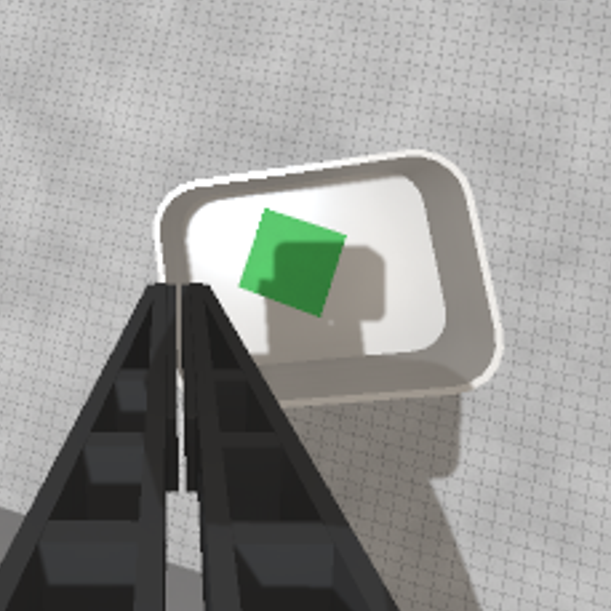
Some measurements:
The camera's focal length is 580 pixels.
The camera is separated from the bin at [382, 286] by 0.410 m.
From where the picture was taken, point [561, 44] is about 0.398 m away.
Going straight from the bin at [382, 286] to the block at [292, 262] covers 0.080 m.
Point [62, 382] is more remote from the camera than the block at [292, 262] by 0.058 m.
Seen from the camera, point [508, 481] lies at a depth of 0.433 m.
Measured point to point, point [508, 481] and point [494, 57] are 0.261 m apart.
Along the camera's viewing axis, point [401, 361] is 0.392 m out.
